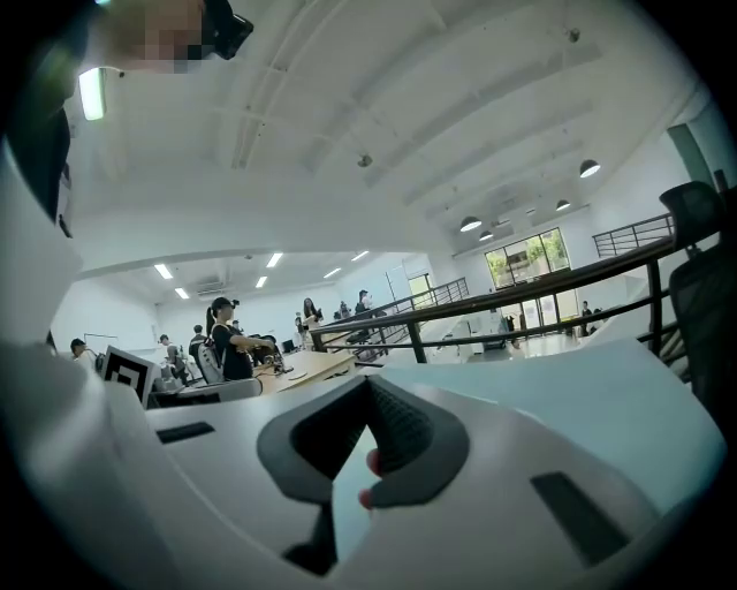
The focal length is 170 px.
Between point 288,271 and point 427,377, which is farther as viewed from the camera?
point 288,271

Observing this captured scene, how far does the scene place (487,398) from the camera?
44.9cm

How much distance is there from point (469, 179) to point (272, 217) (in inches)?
190.83

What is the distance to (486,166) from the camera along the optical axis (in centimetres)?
333.9

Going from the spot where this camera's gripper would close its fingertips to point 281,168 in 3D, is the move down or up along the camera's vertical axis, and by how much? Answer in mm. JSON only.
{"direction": "up", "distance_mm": 2069}

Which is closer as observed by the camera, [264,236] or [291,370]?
[291,370]

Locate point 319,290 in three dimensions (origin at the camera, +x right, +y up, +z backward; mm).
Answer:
(-1820, 19, -6310)

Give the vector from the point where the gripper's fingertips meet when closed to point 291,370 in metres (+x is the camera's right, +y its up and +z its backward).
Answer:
(-0.680, -0.658, -1.298)

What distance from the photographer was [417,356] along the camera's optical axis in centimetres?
115.4

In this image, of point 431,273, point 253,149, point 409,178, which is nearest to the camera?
point 253,149

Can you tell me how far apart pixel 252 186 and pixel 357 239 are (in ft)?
6.56

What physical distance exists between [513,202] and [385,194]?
474.7 cm

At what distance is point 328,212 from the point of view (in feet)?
9.47

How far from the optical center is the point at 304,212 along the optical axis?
8.280 ft

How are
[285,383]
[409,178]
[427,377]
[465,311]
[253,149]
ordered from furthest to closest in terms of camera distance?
[409,178] > [253,149] > [285,383] > [465,311] > [427,377]

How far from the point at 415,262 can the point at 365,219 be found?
2.61m

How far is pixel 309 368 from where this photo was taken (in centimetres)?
138.9

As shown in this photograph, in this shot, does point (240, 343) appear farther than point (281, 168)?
No

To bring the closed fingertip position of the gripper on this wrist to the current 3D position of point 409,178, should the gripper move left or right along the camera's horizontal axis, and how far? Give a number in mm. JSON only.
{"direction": "right", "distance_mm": 996}

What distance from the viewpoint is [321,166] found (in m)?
2.66

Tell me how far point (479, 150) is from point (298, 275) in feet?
21.81

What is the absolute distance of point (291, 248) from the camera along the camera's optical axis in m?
2.29

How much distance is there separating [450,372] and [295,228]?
2.55 metres

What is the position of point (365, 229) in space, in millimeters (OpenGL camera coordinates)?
(-58, 1293, -3513)

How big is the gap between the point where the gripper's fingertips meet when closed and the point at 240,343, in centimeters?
175.5

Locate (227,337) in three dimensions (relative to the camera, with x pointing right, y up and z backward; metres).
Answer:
(-1.255, -0.406, -1.267)

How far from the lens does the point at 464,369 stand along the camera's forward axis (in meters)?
0.69
